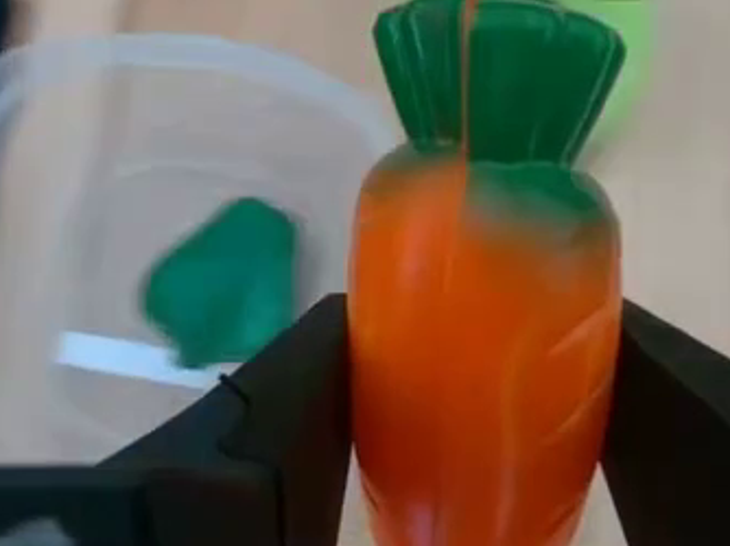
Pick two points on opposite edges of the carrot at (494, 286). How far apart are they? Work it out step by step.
Physical size ~ 3.1 cm
Edge pixels: (350, 285), (619, 287)
Size in pixels = sqrt((619 - 350)**2 + (287 - 285)**2) = 269 px
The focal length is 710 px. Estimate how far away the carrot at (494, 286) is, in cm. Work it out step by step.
Distance = focal length * physical size / size in pixels = 710 * 3.1 / 269 = 8.2 cm
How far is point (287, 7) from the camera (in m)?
0.28
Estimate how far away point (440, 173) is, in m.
0.08
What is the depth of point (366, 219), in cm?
8.5
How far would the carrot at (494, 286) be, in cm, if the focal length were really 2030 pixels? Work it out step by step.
Distance = focal length * physical size / size in pixels = 2030 * 3.1 / 269 = 23.4 cm
